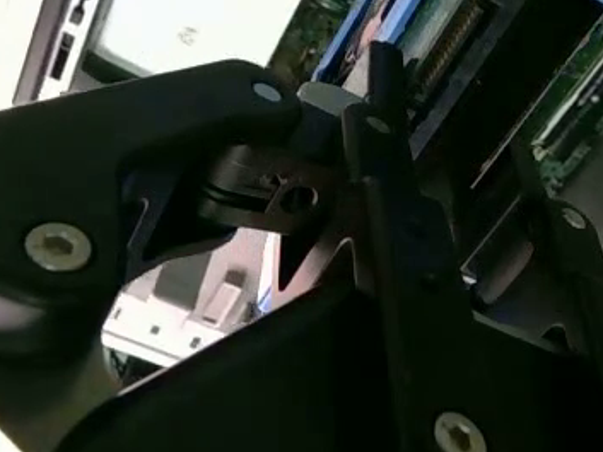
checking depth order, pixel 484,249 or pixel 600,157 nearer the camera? Pixel 484,249
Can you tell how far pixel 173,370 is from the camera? 7.2 cm
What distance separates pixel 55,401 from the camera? 7.2 cm
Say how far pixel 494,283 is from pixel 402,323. 5.4 cm
